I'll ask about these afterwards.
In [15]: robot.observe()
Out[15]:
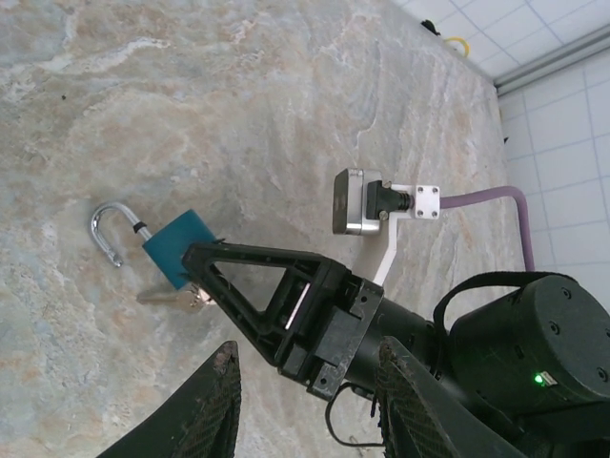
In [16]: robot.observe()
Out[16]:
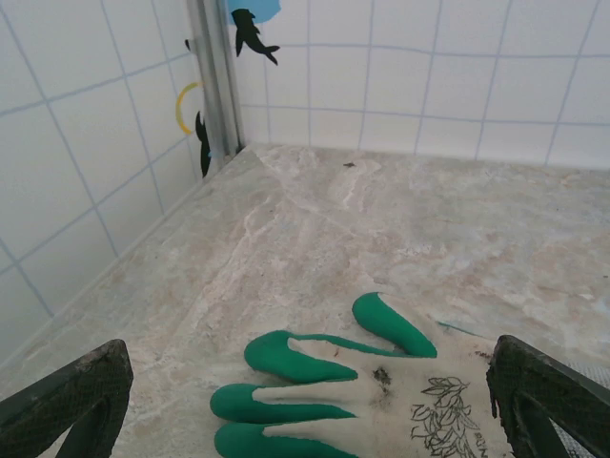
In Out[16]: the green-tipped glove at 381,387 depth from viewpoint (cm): 19.2
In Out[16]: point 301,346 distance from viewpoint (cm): 21.2
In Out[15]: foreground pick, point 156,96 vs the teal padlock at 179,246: teal padlock at 179,246
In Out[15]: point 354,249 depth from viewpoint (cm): 37.4
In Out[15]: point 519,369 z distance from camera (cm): 16.8
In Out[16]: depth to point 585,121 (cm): 41.5
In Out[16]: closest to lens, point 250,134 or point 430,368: point 430,368
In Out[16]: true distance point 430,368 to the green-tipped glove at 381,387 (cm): 2.8
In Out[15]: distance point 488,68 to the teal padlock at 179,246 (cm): 73.0
